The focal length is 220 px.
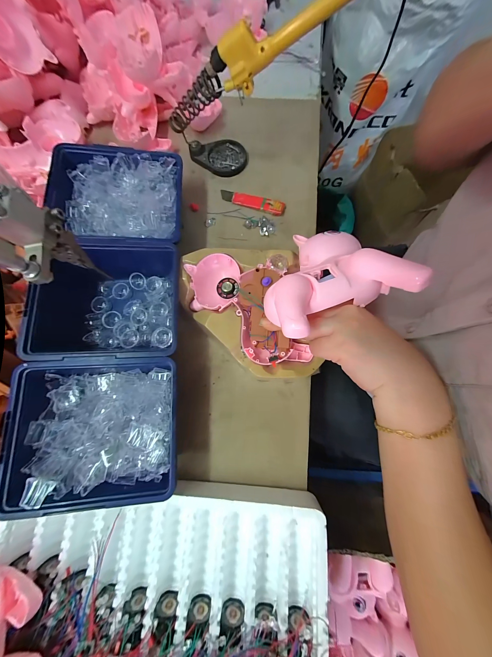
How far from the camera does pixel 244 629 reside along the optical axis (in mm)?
205

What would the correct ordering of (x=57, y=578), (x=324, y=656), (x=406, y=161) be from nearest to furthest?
(x=324, y=656), (x=57, y=578), (x=406, y=161)

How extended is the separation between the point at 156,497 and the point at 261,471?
11.9 centimetres

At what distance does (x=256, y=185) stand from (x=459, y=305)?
0.321m

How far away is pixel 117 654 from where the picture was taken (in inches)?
7.90

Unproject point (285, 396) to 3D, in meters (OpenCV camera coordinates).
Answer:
(0.053, 0.092, 0.293)

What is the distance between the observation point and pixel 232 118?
38.9cm

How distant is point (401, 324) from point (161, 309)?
0.295m

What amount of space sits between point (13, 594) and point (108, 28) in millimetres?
730

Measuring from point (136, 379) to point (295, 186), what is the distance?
1.211ft

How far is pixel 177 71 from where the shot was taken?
31.5 centimetres

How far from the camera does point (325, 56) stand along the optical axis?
20.80 inches

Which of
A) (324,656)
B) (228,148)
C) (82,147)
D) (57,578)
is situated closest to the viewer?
(324,656)

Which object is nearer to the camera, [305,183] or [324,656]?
[324,656]

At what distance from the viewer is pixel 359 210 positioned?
74.0cm

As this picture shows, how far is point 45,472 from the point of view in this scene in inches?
8.53

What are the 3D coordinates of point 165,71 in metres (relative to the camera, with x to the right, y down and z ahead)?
(-0.116, -0.368, 0.312)

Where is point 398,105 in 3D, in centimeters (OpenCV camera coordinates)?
(41.2, -60.2, 58.8)

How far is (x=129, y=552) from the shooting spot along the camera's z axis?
0.742ft

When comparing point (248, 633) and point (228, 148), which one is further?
point (228, 148)

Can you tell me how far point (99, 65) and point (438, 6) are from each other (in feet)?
1.979

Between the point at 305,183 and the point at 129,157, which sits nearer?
the point at 129,157

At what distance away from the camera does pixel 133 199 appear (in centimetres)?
29.6
